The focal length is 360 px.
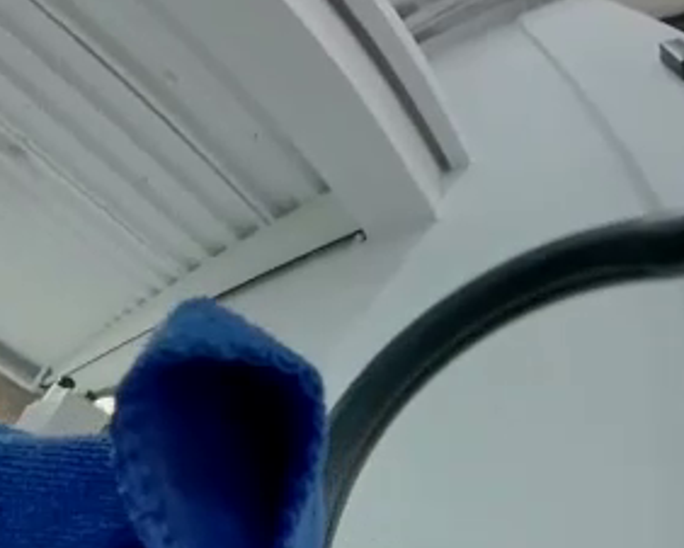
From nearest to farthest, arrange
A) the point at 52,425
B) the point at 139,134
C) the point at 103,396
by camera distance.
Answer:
the point at 52,425
the point at 139,134
the point at 103,396

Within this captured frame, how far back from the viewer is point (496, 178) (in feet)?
3.50

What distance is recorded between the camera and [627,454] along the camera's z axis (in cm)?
40.5

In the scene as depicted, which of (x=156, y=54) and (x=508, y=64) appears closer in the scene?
(x=156, y=54)

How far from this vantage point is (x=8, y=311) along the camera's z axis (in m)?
2.96

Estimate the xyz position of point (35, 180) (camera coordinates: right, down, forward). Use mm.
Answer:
(-1602, -607, 1636)

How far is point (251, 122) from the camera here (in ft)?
4.24

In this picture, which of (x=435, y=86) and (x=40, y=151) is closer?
(x=435, y=86)

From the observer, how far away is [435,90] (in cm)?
113.2

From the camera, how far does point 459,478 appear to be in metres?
0.52

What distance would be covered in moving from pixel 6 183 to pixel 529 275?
2.57 m

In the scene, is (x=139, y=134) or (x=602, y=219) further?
(x=139, y=134)

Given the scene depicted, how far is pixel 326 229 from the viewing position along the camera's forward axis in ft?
4.32

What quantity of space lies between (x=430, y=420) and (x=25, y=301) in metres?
3.71

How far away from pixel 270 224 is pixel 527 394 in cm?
125.6

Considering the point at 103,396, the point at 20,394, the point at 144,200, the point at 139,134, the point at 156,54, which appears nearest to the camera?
the point at 156,54

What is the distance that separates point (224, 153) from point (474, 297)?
1437mm

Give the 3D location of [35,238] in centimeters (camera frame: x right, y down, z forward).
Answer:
(-199.7, -35.5, 201.2)

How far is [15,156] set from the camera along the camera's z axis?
153.2cm

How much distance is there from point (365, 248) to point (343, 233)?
4.34 inches

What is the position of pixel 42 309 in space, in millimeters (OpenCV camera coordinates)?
(-2700, 169, 2722)

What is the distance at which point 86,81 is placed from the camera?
1.23 meters

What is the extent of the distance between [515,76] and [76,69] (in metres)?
1.74
